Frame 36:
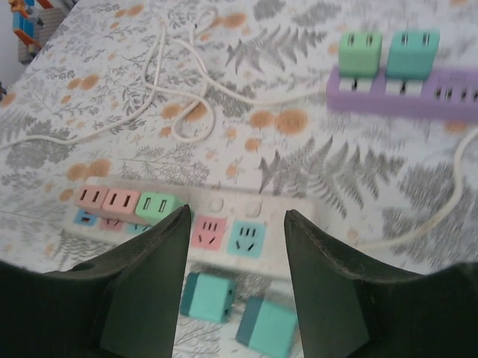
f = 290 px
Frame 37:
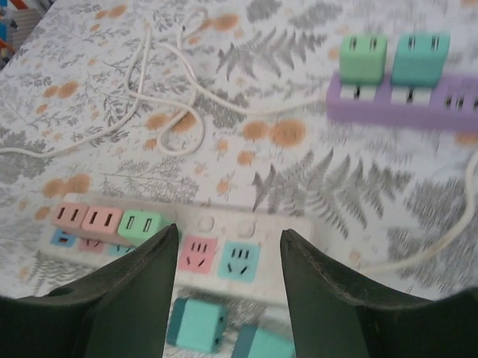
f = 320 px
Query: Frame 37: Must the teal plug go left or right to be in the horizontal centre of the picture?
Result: left
